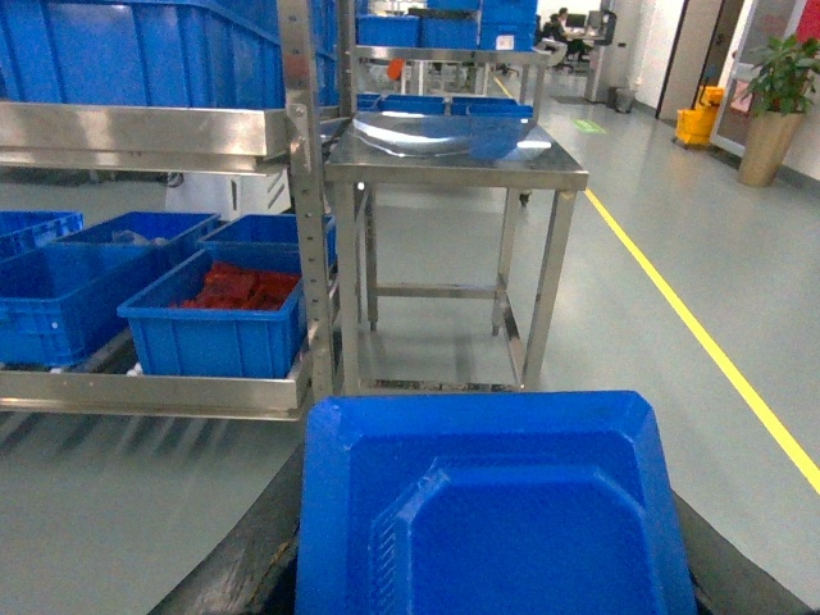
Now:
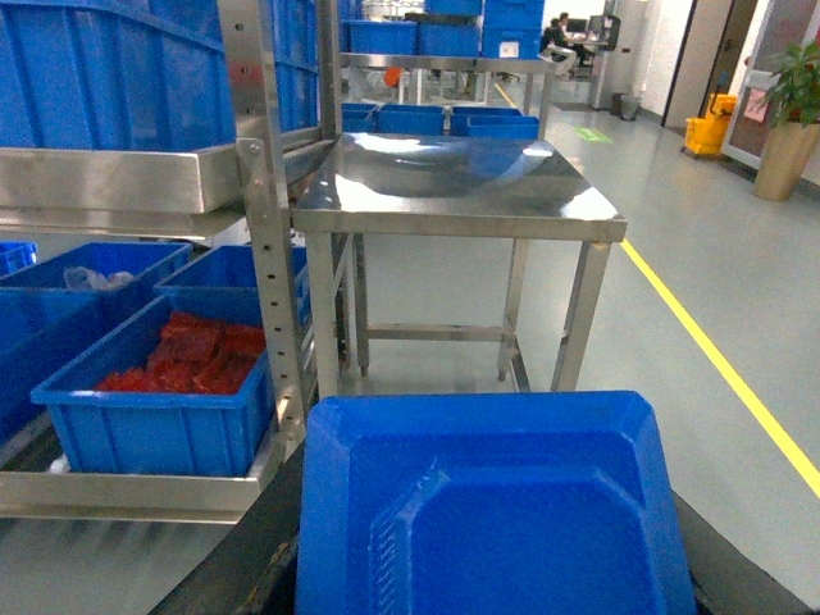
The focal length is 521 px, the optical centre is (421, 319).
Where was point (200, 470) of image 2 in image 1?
[248, 373]
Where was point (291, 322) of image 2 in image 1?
[322, 254]
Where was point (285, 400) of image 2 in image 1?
[315, 322]
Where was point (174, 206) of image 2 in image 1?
[245, 150]
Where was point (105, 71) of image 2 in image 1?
[199, 50]
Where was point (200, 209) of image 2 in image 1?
[264, 153]
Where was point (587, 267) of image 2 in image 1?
[557, 215]
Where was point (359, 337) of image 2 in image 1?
[369, 297]
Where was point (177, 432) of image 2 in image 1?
[230, 342]
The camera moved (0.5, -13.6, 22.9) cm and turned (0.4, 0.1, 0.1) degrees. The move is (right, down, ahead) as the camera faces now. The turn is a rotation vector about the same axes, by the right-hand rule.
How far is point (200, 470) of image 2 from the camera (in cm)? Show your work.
In image 1: (248, 373)
Lens distortion: small
Without the rotation = (248, 373) rotated by (-0.4, -0.1, -0.1) degrees = (247, 377)
Parallax in y = 377 - 470 = -93 px
Pixels from centre = 377 - 319 = 58 px
Depth = (focal length * move down - pixels from centre * move ahead) / parallax = (521 * (-13.6) - 58 * 22.9) / (-93) = (-7085.6 - 1328.2) / (-93) = -8413.8 / (-93) = 90.5 cm
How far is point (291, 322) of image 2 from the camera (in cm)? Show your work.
In image 1: (322, 254)
Lens distortion: small
Without the rotation = (322, 254) rotated by (-0.4, -0.1, -0.1) degrees = (321, 258)
Parallax in y = 258 - 322 = -64 px
Pixels from centre = 258 - 319 = -61 px
Depth = (focal length * move down - pixels from centre * move ahead) / parallax = (521 * (-13.6) - (-61) * 22.9) / (-64) = (-7085.6 - (-1396.9)) / (-64) = -5688.7 / (-64) = 88.9 cm
